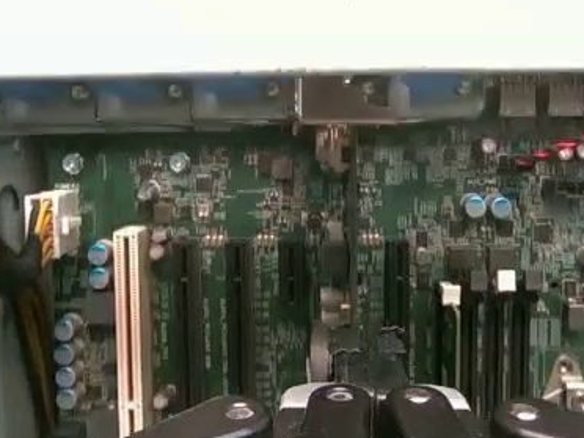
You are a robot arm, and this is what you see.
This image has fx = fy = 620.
Find the depth of pixel 343,215. (Unit: cm)
23.8 centimeters.
How far back from the lens is pixel 41,121? (Unit: cm)
13.7 centimeters.
quick q: pixel 303,0 farther from cam than pixel 413,341?
No.
What distance is pixel 511,182 from the camera at? (Unit: cm)
23.7 centimeters.
Please tell me the depth of pixel 355,418 as seen from the camera. (Unit: cm)
10.3 centimeters.
Depth estimate for pixel 219,63, please. (Unit: cm)
8.9 centimeters.
How far off is pixel 303,0 from pixel 343,215? (Unit: cm)
15.5 centimeters.
